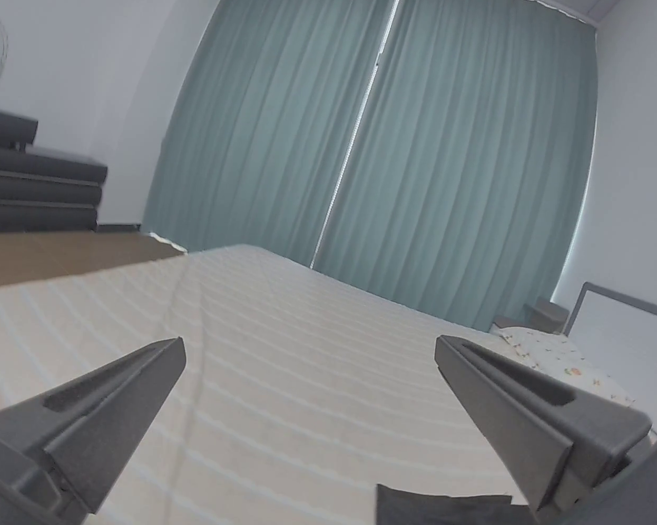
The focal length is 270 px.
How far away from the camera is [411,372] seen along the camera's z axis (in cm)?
84.0

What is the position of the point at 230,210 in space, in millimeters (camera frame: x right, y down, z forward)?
(-752, -383, 1980)

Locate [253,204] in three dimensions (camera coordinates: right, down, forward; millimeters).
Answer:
(-558, -425, 1935)

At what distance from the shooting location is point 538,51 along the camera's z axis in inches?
52.71

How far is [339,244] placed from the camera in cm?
187.2

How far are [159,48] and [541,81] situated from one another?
2.932 metres

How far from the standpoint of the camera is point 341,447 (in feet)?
1.575

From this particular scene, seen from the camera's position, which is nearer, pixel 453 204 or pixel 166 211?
pixel 453 204

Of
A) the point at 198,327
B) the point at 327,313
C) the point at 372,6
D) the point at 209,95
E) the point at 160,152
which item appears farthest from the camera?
the point at 160,152

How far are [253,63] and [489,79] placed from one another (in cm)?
180.5

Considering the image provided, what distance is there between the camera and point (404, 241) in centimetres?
178.6

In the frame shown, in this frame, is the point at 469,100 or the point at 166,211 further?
the point at 166,211

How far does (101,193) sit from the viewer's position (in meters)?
1.681

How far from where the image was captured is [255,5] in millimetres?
1653

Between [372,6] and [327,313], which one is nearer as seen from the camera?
[327,313]

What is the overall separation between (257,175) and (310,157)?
421mm

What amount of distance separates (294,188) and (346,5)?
60.88 inches

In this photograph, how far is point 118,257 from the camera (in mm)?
1603

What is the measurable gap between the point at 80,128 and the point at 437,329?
286.4cm

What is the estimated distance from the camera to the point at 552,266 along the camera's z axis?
64.69 inches

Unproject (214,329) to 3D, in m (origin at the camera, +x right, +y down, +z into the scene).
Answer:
(-0.298, 0.186, 0.690)

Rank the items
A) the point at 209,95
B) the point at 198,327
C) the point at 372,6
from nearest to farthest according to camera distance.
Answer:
the point at 198,327 → the point at 372,6 → the point at 209,95

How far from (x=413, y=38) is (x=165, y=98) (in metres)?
2.072
